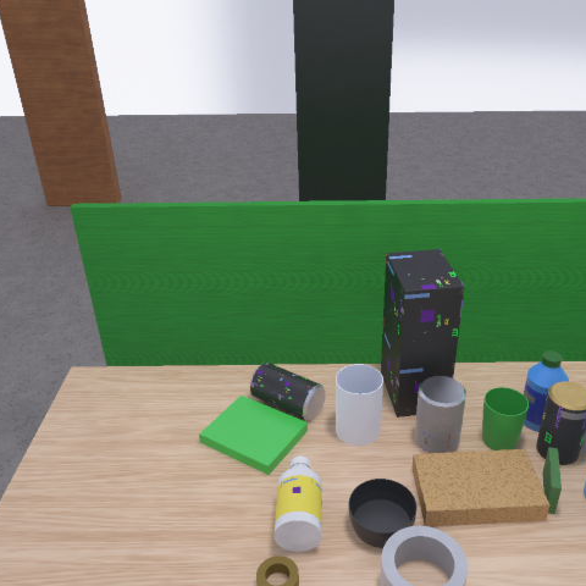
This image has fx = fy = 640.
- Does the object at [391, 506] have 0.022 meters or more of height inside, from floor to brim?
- Yes
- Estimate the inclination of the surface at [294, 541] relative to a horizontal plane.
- 90°
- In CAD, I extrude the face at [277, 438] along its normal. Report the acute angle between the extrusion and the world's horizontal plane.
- 90°
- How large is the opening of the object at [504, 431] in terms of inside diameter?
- 0.066 meters
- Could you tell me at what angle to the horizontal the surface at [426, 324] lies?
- 90°
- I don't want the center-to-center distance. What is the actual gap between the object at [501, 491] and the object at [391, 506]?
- 0.013 meters
